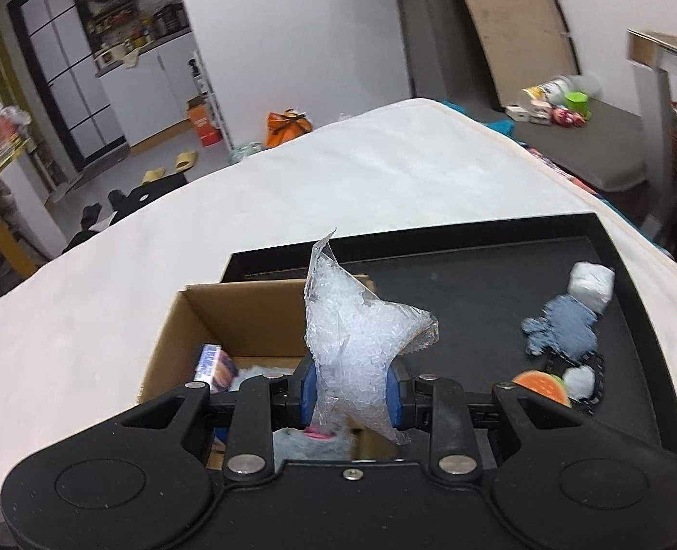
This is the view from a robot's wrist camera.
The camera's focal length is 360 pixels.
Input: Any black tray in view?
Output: Yes.
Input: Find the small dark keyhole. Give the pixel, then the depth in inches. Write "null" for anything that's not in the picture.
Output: null
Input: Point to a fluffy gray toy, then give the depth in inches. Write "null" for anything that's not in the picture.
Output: (x=304, y=443), 7.4 inches
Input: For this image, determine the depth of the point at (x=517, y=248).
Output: 12.4 inches.
